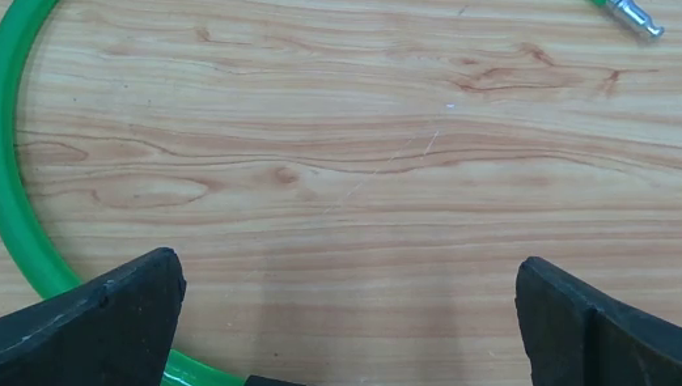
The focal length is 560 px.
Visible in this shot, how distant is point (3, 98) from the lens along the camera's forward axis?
0.760 ft

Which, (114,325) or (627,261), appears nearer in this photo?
(114,325)

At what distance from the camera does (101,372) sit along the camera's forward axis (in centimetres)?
10.8

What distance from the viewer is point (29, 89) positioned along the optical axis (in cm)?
24.4

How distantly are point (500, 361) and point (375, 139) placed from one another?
104mm

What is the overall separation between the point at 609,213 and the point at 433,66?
0.340 ft

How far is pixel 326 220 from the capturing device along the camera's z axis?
0.739ft

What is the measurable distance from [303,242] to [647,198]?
0.15 metres

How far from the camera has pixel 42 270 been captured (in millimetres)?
198

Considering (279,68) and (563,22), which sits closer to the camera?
(279,68)

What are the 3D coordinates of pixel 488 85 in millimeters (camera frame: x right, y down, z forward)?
(70, -51, 262)

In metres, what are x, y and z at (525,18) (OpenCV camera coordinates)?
(0.095, -0.089, 0.283)

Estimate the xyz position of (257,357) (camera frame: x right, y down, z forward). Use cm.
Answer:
(-2.9, 5.8, 20.0)

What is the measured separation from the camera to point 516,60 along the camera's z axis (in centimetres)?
27.0

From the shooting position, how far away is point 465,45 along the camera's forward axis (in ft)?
0.89

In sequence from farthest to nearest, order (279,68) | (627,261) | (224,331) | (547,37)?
(547,37) → (279,68) → (627,261) → (224,331)

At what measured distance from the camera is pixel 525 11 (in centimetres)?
28.6

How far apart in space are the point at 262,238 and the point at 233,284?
2.1 centimetres

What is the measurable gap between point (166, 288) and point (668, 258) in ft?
0.66

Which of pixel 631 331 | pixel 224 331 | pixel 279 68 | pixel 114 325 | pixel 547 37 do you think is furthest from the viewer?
pixel 547 37

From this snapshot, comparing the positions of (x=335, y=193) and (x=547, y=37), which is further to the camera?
(x=547, y=37)

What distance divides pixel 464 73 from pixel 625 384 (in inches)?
7.98

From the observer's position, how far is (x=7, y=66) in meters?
0.24
